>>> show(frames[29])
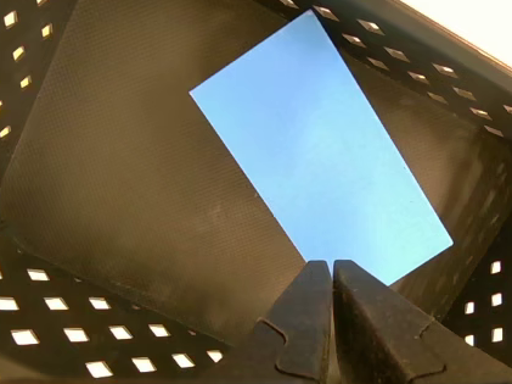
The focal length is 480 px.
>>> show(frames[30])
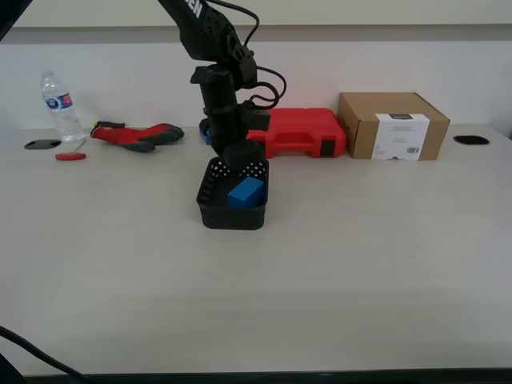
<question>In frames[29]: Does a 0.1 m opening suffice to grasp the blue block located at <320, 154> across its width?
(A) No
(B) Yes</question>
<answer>(B) Yes</answer>
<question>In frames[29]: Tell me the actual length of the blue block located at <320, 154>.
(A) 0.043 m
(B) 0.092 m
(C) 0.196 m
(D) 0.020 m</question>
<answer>(B) 0.092 m</answer>
